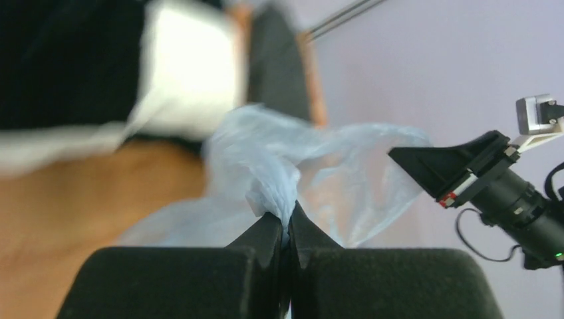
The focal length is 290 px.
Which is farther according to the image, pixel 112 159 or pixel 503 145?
pixel 112 159

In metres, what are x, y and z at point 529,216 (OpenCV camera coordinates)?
(0.258, 0.058, 0.303)

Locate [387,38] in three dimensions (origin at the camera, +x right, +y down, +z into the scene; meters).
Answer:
(0.267, -0.331, 0.761)

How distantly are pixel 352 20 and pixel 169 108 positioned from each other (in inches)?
26.34

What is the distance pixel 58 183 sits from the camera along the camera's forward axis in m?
0.365

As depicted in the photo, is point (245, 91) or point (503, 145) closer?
point (503, 145)

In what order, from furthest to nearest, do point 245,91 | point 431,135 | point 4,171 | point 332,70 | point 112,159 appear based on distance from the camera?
point 332,70 → point 431,135 → point 245,91 → point 112,159 → point 4,171

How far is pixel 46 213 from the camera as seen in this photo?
0.350 meters

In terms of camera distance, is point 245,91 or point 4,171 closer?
point 4,171

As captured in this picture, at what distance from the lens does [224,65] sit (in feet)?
1.300

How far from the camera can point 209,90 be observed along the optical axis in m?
0.373

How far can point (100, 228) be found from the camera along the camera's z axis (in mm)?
390

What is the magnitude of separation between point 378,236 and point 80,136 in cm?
76.2

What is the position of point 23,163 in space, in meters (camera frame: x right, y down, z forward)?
(-0.253, 0.001, 0.272)

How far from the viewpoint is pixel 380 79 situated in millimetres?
785

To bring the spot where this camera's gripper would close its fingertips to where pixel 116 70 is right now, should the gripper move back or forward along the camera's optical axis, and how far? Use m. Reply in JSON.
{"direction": "forward", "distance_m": 0.127}

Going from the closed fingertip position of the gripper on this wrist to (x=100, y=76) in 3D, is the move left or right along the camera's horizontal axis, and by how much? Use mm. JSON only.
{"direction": "left", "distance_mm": 175}

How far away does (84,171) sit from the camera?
388mm

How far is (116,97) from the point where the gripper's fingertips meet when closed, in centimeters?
23.6

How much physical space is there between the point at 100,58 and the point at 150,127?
10.0 centimetres

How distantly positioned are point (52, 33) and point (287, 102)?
51.4 centimetres

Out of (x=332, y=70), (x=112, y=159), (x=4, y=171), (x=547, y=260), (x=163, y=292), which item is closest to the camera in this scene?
(x=163, y=292)

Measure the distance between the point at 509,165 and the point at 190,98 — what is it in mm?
367

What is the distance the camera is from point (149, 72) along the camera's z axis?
30.4cm

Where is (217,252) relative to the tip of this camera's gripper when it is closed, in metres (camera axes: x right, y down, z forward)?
(-0.008, -0.007, -0.114)

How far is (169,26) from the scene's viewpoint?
314mm

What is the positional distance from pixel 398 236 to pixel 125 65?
0.759 metres
